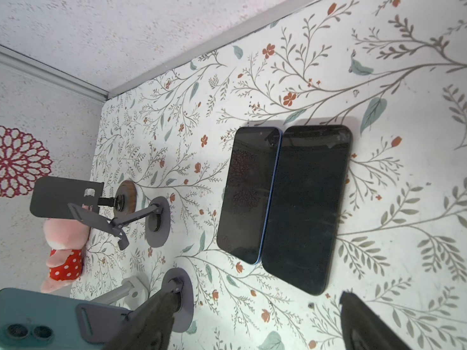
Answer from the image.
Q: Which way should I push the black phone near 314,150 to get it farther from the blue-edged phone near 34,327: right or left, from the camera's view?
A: right
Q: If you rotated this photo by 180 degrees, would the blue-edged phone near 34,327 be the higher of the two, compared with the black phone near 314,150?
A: yes
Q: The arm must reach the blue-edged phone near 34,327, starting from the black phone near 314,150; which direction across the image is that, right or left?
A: left
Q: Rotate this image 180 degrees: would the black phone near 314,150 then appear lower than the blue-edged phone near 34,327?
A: yes
